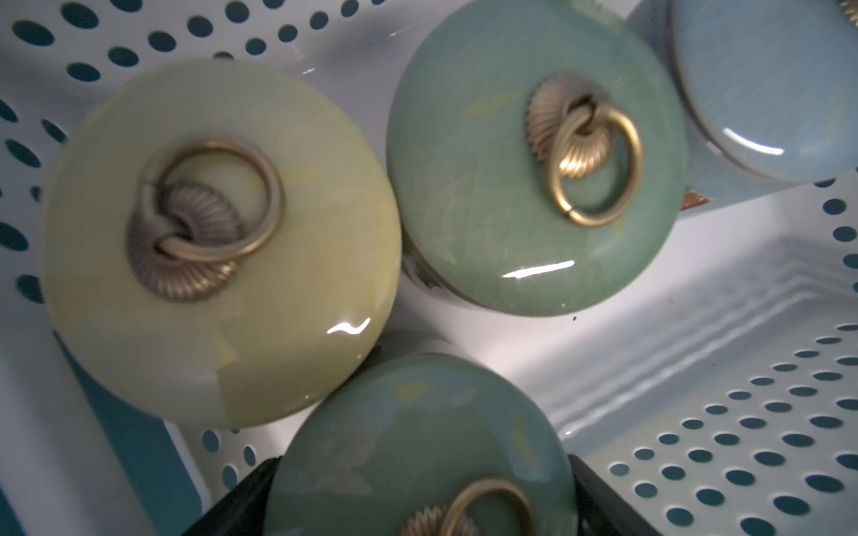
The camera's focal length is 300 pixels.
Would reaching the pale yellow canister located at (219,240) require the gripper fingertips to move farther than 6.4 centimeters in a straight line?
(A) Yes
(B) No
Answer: A
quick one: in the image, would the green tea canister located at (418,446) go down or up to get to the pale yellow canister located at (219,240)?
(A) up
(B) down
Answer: A
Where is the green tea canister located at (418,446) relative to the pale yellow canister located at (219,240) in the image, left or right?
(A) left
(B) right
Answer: B
